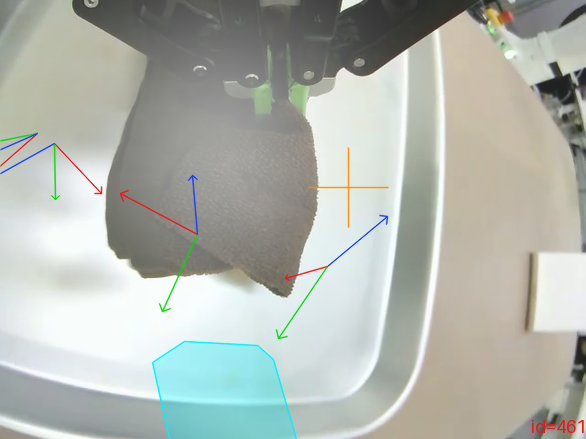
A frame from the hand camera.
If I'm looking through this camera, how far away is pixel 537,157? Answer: 0.437 m
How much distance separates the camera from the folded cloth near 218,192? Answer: 0.122 m
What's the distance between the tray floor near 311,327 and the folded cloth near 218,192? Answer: 0.096 m
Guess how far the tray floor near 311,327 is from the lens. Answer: 0.175 m
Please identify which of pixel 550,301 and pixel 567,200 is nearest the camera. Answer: pixel 550,301
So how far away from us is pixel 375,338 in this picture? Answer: 0.198 m
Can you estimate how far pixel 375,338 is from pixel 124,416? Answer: 0.151 m
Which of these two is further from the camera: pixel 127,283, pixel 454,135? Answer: pixel 454,135
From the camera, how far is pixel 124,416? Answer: 0.110 m
